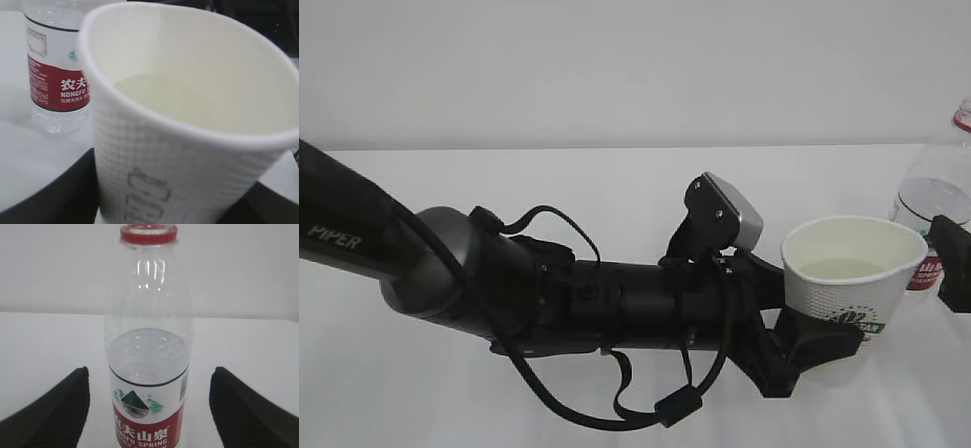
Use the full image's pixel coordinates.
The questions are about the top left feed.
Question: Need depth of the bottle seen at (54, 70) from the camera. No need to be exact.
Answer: 22 cm

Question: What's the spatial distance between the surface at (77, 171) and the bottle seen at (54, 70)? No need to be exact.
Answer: 16 cm

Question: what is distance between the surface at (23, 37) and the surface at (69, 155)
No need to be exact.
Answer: 29 cm

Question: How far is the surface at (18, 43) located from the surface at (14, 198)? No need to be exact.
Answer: 30 cm

